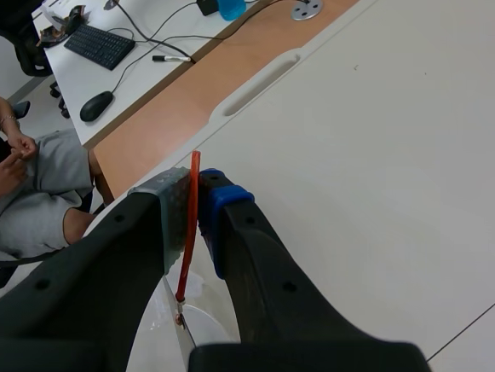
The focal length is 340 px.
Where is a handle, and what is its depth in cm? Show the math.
Position in the image: (287, 60)
Edge pixels: (211, 121), (300, 49)
Apparent size = √((300 - 211)² + (121 - 49)²) = 114 px
Real size ≈ 12.6 cm
Distance = focal length × real size / apparent size = 340 × 12.6 / 114 = 37.6 cm
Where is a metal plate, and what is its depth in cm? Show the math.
Position in the image: (304, 11)
Edge pixels: (292, 13), (322, 5)
Apparent size = √((322 - 292)² + (13 - 5)²) = 31 px
Real size ≈ 6.9 cm
Distance = focal length × real size / apparent size = 340 × 6.9 / 31 = 75.7 cm
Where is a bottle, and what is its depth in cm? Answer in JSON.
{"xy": [233, 5], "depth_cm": 82.6}
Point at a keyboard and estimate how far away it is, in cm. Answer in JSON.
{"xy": [106, 48], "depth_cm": 102.6}
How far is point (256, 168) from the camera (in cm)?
30.7
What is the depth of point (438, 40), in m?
0.30
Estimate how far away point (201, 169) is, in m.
0.33
